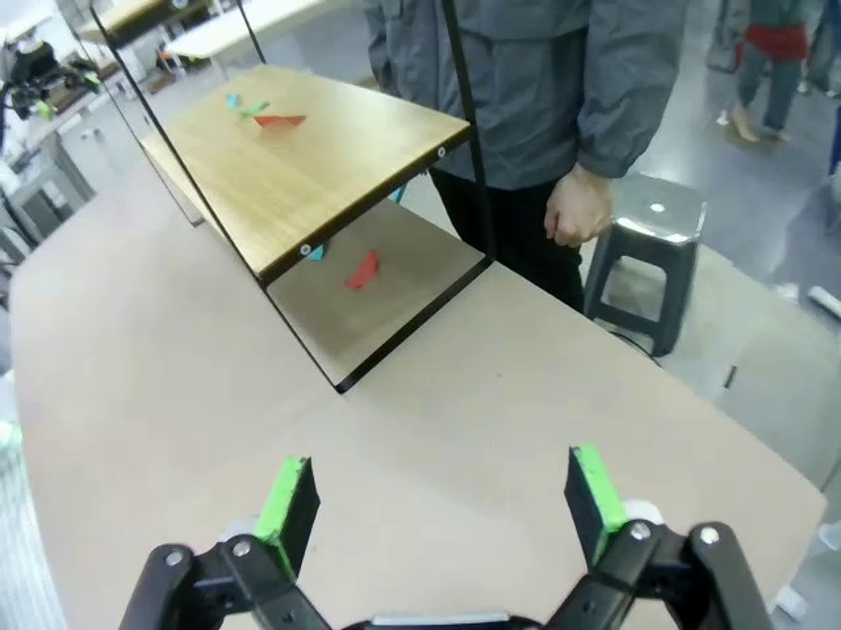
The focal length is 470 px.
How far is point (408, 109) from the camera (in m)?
0.385
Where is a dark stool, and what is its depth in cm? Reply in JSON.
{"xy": [659, 213], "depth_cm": 107.3}
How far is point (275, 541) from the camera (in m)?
0.097
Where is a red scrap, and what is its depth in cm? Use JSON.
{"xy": [365, 272], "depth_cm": 50.4}
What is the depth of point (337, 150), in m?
0.366
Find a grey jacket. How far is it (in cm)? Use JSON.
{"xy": [570, 75], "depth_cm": 48.9}
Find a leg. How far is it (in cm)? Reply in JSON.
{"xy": [786, 71], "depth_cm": 138.7}
